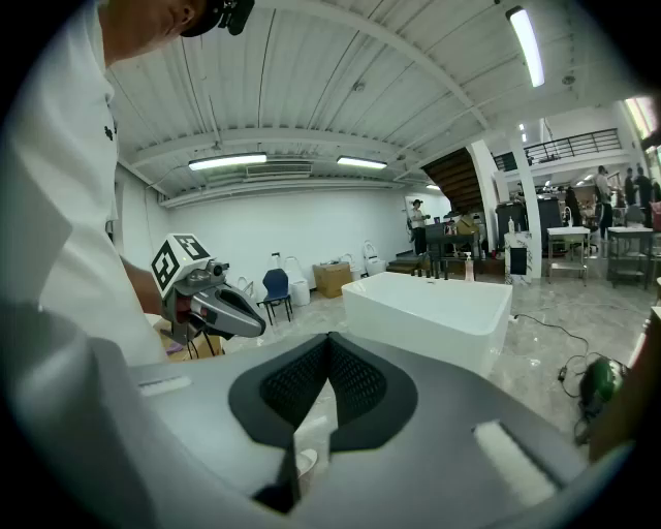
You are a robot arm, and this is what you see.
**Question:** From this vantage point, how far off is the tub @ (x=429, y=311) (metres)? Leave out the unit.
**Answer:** 0.845

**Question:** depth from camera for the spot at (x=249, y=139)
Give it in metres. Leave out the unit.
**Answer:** 1.658

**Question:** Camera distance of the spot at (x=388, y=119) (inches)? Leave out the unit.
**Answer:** 74.5

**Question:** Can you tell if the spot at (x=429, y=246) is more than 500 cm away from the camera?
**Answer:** No.

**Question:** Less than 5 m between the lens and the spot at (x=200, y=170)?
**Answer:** Yes.

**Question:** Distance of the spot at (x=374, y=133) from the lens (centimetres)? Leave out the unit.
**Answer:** 228.0

